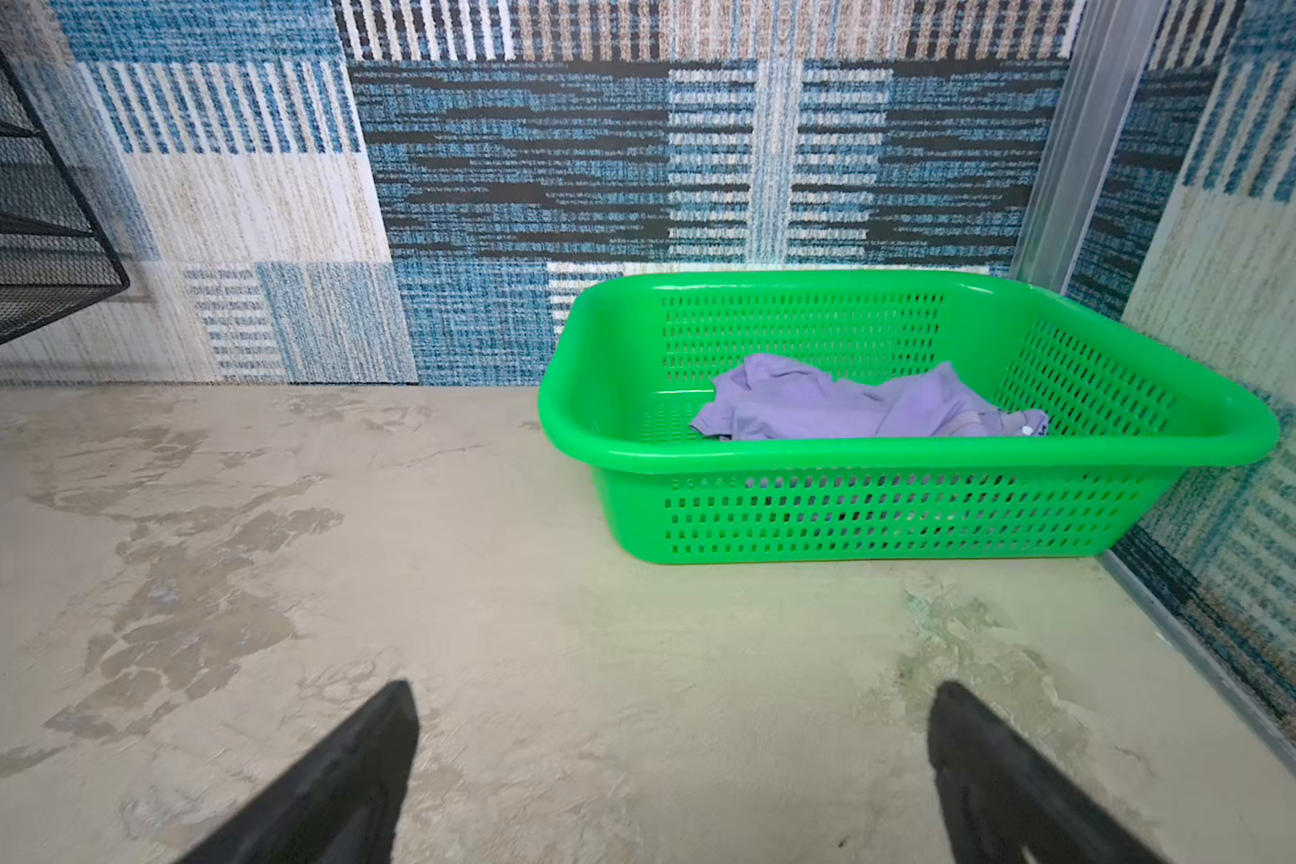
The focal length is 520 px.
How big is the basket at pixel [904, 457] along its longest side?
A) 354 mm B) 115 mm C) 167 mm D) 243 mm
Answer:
A
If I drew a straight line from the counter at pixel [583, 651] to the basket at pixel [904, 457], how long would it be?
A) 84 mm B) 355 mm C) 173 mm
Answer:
C
